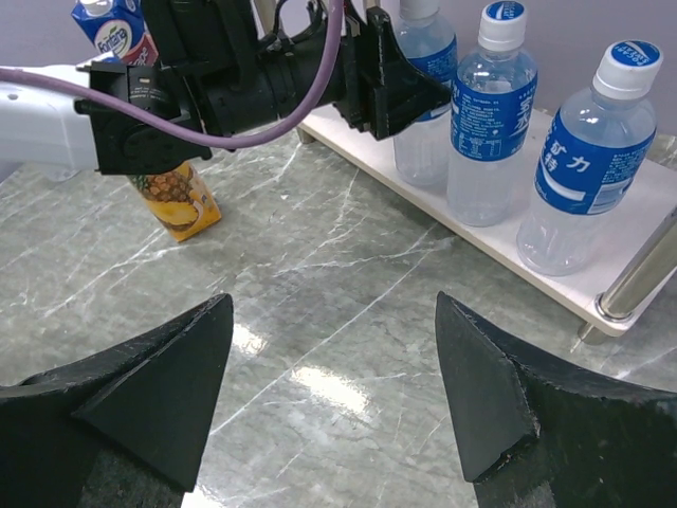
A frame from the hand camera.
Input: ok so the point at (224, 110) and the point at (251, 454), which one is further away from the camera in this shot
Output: The point at (251, 454), by depth.
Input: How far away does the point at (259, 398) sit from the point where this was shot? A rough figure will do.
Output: Roughly 0.44 meters.
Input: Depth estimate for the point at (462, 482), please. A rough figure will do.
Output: About 0.37 meters from the camera.
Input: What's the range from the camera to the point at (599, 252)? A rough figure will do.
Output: Looks like 0.40 meters.
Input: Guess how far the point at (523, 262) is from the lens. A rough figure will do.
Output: Estimated at 0.40 meters.
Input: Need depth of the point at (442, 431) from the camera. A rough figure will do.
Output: Depth: 0.39 meters.
